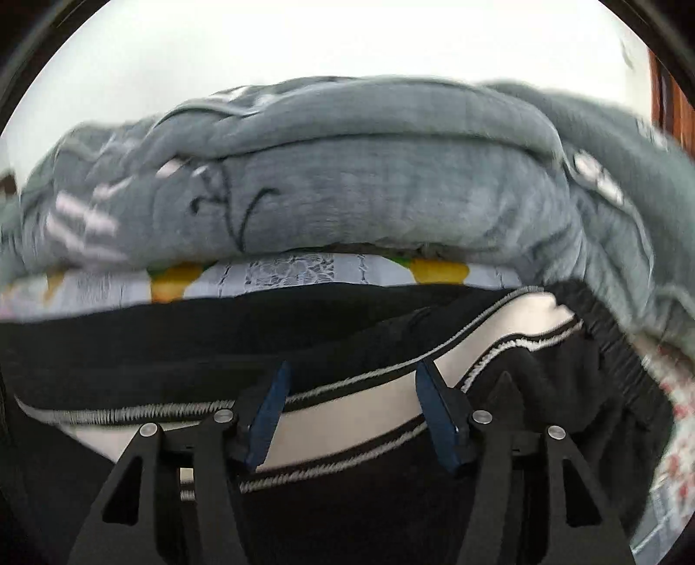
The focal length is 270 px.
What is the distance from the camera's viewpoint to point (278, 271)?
22.0 cm

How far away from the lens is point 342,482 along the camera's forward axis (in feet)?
0.301

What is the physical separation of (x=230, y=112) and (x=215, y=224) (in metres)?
0.096

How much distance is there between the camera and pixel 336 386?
0.386ft

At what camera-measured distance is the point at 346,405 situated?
11.2cm

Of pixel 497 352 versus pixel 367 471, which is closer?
pixel 367 471

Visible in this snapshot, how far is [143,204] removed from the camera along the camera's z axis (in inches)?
6.24

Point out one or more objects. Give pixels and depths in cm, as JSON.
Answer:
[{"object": "bulky grey quilt", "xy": [348, 187], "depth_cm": 16.7}]

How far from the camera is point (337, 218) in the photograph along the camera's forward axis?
18.1 cm

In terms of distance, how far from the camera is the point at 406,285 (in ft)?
0.662

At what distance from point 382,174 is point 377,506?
184mm

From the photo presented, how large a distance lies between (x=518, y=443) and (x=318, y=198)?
171 mm

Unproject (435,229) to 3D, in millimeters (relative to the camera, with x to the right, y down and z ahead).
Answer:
(61, -49, 189)

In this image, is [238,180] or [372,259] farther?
[372,259]

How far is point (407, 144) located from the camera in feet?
0.507

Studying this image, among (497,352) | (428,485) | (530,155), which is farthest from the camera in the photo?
(530,155)

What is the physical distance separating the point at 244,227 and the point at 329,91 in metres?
0.114

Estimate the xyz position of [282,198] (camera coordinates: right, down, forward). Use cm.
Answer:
(-4.8, -6.5, 16.8)
